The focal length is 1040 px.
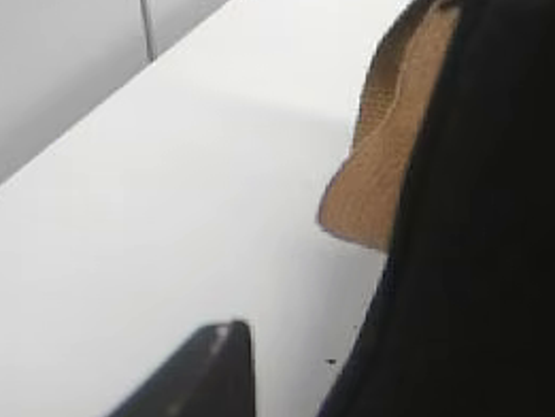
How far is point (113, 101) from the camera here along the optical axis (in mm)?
504

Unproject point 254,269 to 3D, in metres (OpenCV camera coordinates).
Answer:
(-0.009, 0.023, 0.409)

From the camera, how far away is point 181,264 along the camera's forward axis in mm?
410

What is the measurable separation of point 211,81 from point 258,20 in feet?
0.234

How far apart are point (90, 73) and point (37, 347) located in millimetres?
194

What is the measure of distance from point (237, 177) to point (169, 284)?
7.0 centimetres

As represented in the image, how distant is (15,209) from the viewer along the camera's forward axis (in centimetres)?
43.8

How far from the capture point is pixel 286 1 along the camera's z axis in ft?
1.953

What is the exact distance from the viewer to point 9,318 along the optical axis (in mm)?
390

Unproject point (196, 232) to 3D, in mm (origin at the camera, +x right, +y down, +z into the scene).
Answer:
(-31, 9, 427)

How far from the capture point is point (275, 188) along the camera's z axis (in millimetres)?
449

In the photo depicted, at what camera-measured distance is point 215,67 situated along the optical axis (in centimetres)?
53.2

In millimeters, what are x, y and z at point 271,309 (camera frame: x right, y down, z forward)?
(-2, 37, 393)

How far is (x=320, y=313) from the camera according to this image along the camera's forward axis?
0.392 m

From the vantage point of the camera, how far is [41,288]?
402 mm
